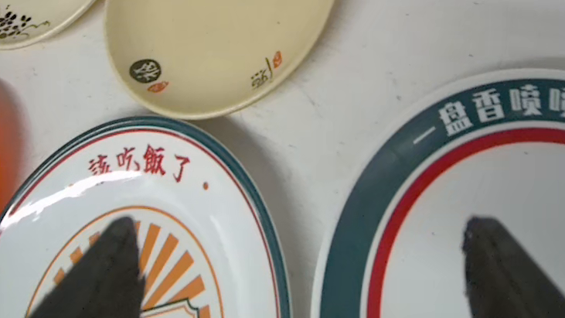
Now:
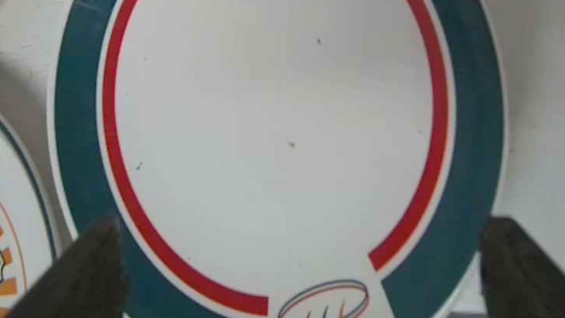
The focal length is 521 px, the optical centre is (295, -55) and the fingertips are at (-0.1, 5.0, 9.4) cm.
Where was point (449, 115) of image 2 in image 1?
out of view
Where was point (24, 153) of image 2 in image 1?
[281, 257]
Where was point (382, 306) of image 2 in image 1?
out of view
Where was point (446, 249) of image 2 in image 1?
out of view
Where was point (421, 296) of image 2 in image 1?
out of view
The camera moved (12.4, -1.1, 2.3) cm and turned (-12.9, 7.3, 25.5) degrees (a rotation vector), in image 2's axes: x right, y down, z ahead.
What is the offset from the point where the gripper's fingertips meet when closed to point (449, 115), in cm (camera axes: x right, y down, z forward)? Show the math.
In image 1: out of view, so can't triangulate
Depth ≈ 16.7 cm
Right of the camera ≈ 4.9 cm
Down from the camera ≈ 5.1 cm
From the fingertips = (right, down, depth) - fingertips = (4.9, 5.1, 16.7) - (-0.1, 5.0, 9.4) = (5.0, 0.1, 7.3) cm
Between the fingers? no
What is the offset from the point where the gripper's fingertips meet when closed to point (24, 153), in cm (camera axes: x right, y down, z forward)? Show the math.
In image 1: (281, 257)
Lens distortion: small
Corrected for the turn = (281, 257) rotated by (12.9, -7.3, -25.5) degrees = (319, 109)
Shift in x = 319 - 24 = 295 px
Pixels from centre = 319 - 295 = 24 px
Depth = (focal length × move right - pixels from centre × move ahead) / shift = (521 × 12.4 - 24 × 2.3) / 295 = (6460.4 - 55.2) / 295 = 6405.2 / 295 = 21.7 cm
Right of the camera ≈ -11.4 cm
Down from the camera ≈ 8.1 cm
From the fingertips = (right, down, depth) - fingertips = (-11.4, 8.1, 21.7) - (-0.1, 5.0, 9.4) = (-11.3, 3.1, 12.3) cm
Between the fingers? no
